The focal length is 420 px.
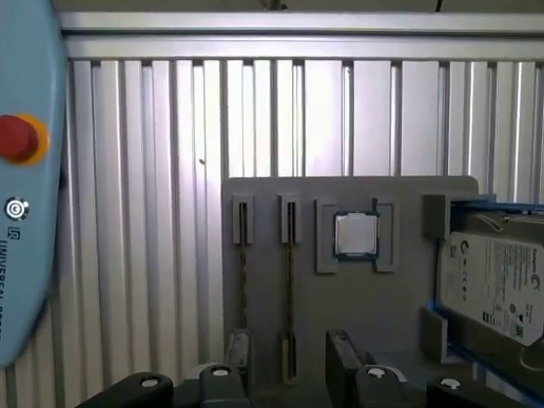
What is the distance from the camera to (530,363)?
23.0 centimetres

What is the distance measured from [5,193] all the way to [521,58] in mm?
411

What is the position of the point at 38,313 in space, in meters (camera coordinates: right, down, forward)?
(-0.177, 0.083, 0.303)

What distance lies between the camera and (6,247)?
29.1 cm

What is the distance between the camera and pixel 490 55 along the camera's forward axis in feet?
1.135

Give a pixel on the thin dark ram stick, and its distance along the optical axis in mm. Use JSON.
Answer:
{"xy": [289, 286], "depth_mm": 330}

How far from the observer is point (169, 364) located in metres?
0.332

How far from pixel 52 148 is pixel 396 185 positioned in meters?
0.261

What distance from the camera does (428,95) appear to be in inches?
13.52

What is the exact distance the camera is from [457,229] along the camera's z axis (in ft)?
1.000

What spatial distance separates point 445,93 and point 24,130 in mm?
316

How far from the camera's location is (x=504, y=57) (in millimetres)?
347

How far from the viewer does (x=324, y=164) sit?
0.339 m

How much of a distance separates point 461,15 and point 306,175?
0.580ft

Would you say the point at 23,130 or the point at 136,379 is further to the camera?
the point at 23,130

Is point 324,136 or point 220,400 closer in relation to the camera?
point 220,400

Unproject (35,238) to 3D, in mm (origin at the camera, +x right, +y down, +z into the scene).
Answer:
(-171, 25, 293)

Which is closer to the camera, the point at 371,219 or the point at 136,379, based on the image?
the point at 136,379

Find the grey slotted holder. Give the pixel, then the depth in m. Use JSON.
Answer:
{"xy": [406, 309], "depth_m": 0.338}
